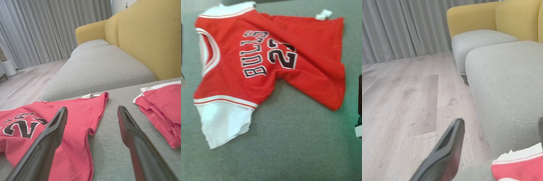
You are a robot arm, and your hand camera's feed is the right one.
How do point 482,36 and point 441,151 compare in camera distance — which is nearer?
point 441,151

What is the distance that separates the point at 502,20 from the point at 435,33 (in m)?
1.487

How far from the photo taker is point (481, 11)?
2517 mm

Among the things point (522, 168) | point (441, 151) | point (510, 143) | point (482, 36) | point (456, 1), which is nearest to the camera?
point (441, 151)

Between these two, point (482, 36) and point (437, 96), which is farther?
point (482, 36)

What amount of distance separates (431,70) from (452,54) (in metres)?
0.791

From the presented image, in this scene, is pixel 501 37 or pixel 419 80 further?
pixel 419 80

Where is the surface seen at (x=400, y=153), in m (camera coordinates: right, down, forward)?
(-0.262, 0.324, 1.032)

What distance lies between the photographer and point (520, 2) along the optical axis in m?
1.691

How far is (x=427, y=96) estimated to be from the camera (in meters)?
1.692

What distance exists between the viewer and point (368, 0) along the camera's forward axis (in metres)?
3.258

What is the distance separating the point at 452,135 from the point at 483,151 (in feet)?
2.782

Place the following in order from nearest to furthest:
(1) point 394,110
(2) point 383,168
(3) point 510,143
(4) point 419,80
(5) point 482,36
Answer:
(3) point 510,143 → (2) point 383,168 → (1) point 394,110 → (5) point 482,36 → (4) point 419,80

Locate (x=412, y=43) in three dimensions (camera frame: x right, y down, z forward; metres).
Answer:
(-0.630, -0.775, 3.489)

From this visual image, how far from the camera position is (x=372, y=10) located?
10.840ft

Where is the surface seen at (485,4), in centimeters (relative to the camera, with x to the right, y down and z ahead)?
(43.7, -112.5, 254.3)

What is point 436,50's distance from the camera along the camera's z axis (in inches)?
139.37

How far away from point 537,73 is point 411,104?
1.141 meters

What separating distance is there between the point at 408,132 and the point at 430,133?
151 mm

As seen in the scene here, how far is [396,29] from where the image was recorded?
11.161 ft

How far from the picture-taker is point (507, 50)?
107.2cm

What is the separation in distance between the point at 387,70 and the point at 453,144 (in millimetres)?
2952

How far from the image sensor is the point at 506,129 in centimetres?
50.5
